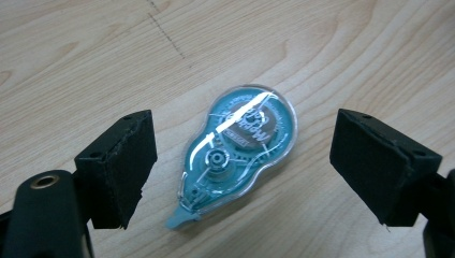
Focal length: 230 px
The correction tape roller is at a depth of 122 millimetres.
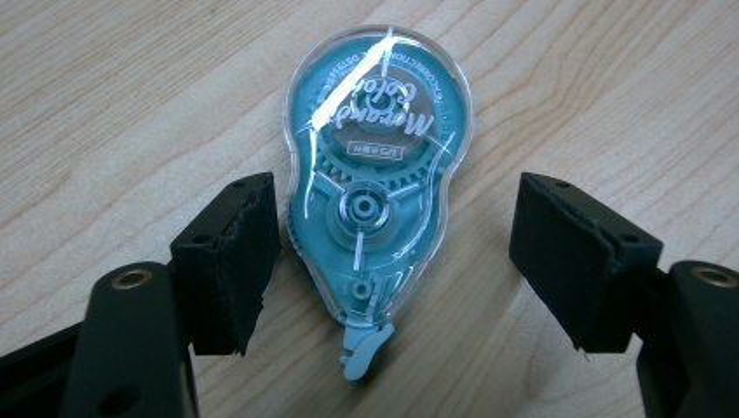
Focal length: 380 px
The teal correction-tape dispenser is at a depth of 95 millimetres.
